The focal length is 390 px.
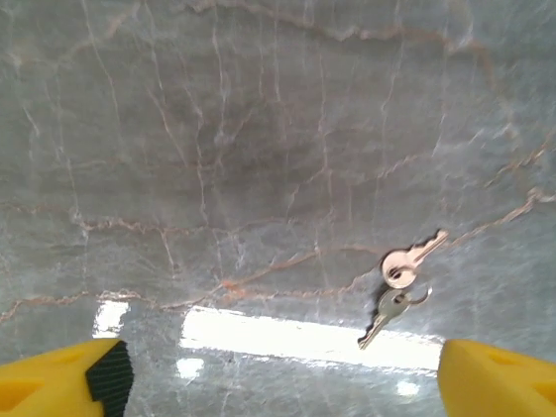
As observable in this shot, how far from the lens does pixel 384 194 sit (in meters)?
0.15

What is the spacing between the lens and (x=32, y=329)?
0.14 metres

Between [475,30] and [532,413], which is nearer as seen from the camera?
[532,413]

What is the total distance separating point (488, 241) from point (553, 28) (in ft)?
0.27

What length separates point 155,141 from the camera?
135 millimetres

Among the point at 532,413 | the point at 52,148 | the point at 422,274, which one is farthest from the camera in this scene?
the point at 422,274

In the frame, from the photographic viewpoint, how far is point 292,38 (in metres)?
0.13

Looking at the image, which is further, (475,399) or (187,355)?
(187,355)

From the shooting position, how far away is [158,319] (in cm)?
14.6

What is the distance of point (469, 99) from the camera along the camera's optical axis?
0.474 ft

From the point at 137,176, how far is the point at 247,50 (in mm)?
58

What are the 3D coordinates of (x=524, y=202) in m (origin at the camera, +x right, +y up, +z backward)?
(0.098, 0.002, -0.154)

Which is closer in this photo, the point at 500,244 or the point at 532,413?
the point at 532,413

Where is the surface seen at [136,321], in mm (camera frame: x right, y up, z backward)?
(-53, -43, -146)

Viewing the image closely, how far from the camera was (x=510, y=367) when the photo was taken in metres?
0.07

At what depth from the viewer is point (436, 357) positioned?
16.2 centimetres

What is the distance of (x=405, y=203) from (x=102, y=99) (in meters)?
0.12

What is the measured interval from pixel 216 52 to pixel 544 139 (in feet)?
0.42

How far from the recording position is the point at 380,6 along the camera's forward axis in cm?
13.5

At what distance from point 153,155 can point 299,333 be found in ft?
0.29

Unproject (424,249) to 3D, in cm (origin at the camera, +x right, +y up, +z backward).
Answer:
(5.8, -1.6, -15.3)

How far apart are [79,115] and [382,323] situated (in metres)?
0.14

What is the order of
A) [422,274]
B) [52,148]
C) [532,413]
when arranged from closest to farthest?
[532,413]
[52,148]
[422,274]
